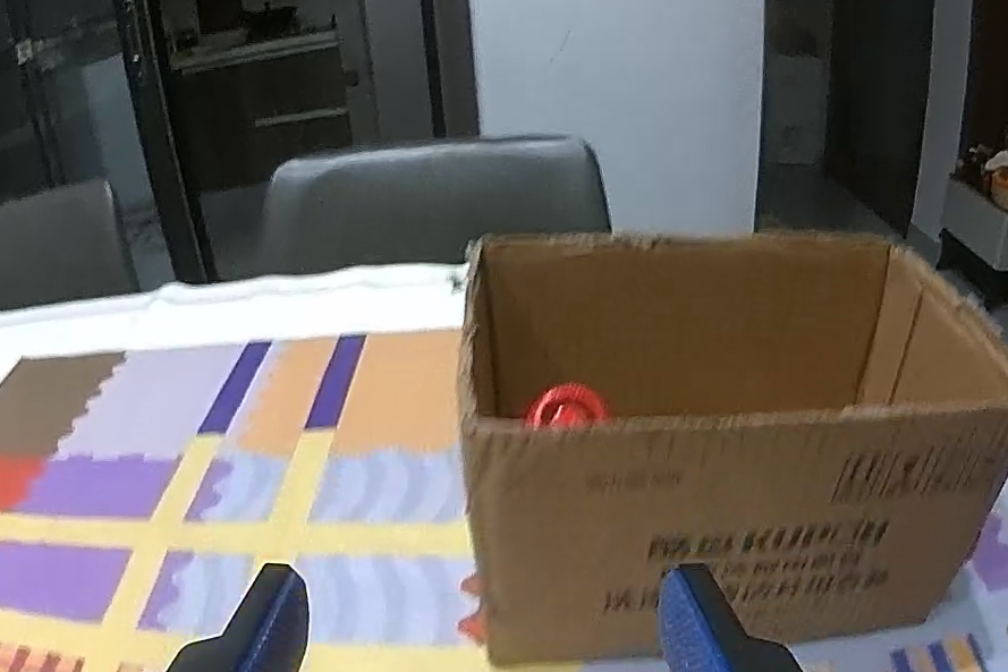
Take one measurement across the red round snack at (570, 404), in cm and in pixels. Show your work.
Physical size ≈ 2.6 cm
Endpoints: (528, 409), (602, 401)
Size in the image = √((602 − 528)² + (409 − 401)²) = 74 px
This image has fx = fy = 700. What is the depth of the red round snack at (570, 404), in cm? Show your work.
Depth = focal length × physical size / size in the image = 700 × 2.6 / 74 = 24.6 cm
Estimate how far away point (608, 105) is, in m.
1.31
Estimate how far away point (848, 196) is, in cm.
289.6
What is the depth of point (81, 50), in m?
1.32
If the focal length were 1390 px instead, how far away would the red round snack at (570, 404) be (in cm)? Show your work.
Depth = focal length × physical size / size in the image = 1390 × 2.6 / 74 = 48.8 cm
